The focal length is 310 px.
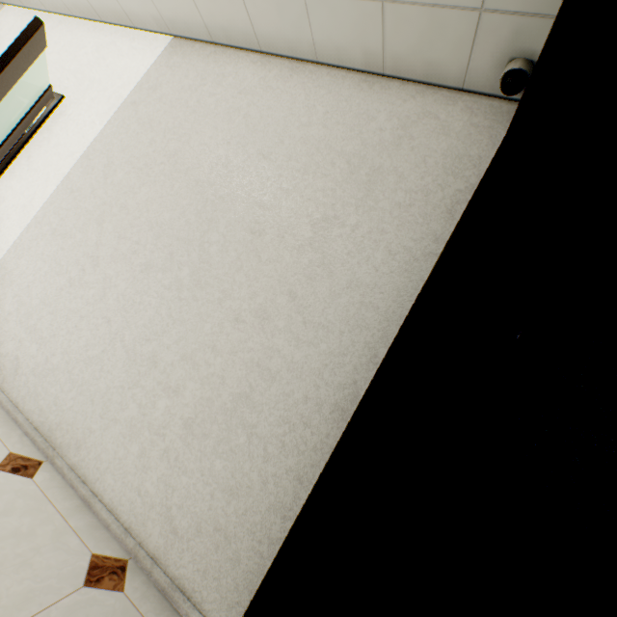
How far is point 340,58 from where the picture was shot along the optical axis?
6.61 ft

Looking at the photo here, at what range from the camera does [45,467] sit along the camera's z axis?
168 centimetres

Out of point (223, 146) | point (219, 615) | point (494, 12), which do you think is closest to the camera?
point (219, 615)

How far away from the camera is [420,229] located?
1.61m

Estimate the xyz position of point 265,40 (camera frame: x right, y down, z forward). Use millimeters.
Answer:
(-306, -1914, 2199)

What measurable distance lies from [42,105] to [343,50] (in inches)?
104

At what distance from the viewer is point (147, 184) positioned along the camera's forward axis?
2.21 meters

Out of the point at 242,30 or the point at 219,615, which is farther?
the point at 242,30

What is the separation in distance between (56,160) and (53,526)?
268 centimetres

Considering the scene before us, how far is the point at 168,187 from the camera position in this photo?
84.7 inches

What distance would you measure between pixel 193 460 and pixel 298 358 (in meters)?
0.73

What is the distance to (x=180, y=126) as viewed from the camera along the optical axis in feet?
7.57

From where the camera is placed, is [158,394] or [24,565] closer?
[24,565]

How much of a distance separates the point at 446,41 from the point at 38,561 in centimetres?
302

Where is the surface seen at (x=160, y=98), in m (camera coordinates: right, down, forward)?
(-1.18, -1.68, 2.46)

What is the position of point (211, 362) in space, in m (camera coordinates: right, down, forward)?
(-0.53, 0.30, 1.68)

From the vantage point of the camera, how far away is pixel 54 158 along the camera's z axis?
2.58m

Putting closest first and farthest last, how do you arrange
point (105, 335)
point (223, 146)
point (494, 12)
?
point (494, 12), point (105, 335), point (223, 146)

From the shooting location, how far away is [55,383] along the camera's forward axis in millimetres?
1892

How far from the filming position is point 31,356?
2.00m

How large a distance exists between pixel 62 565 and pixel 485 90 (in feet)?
10.0

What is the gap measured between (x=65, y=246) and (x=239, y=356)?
5.46 feet

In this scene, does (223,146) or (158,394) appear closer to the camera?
(158,394)
